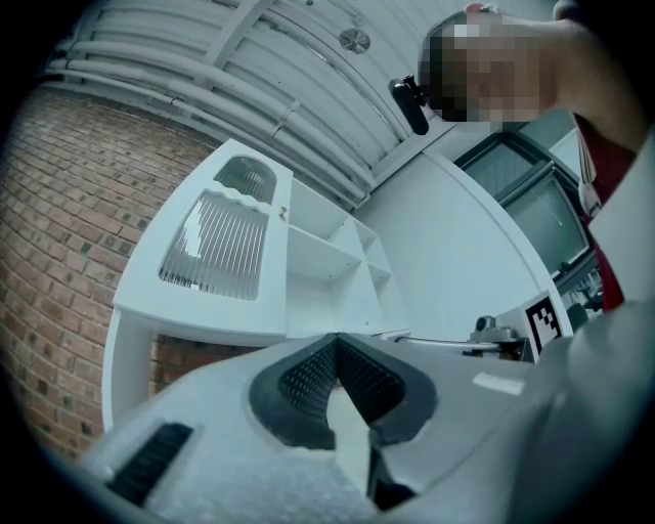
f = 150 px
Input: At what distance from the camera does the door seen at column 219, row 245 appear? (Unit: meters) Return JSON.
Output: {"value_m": 0.28}
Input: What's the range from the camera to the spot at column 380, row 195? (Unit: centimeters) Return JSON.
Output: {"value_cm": 158}
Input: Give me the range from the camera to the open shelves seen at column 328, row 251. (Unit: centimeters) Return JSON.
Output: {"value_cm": 61}
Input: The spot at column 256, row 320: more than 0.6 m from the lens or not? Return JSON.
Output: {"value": false}
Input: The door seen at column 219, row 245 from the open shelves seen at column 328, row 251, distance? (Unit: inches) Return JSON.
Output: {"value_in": 16}
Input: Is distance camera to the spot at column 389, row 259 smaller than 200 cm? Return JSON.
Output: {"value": true}
